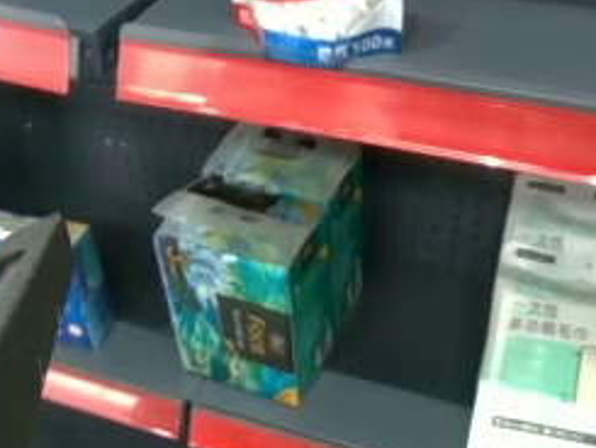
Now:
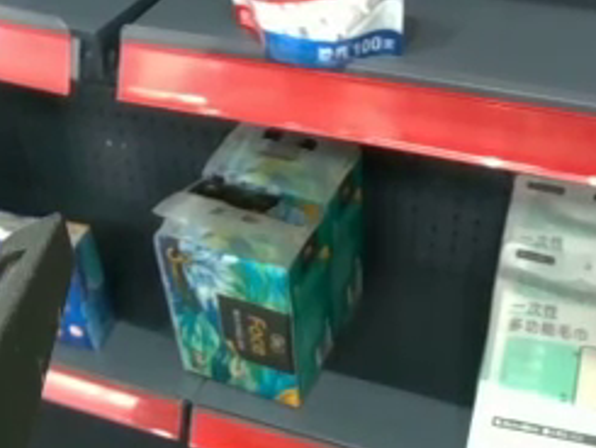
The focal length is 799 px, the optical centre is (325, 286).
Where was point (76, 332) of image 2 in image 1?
[76, 331]
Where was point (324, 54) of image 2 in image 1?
[323, 53]
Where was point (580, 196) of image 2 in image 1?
[580, 195]
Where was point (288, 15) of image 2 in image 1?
[287, 14]
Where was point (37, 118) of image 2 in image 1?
[36, 117]
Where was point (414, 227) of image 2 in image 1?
[414, 226]
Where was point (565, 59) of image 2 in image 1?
[566, 58]
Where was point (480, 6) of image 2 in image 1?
[480, 4]
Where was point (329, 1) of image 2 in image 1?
out of view
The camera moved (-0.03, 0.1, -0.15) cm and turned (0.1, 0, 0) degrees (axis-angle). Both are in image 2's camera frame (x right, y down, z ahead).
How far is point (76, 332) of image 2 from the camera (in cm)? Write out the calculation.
Match in image 1: (76, 331)
Lens distortion: small
With the camera's turn undone = (76, 331) rotated by (-0.1, 0, 0) degrees = (76, 332)
Shift in x = 76 - 76 = 0 px, too small to triangulate
Depth by eye ~ 79.4 cm
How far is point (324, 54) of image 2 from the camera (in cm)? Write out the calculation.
Match in image 1: (323, 53)
Lens distortion: small
With the camera's turn undone = (323, 53) rotated by (-0.1, 0, 0) degrees = (323, 55)
Shift in x = 323 - 324 = -1 px, too small to triangulate
Depth by eye ~ 48.7 cm
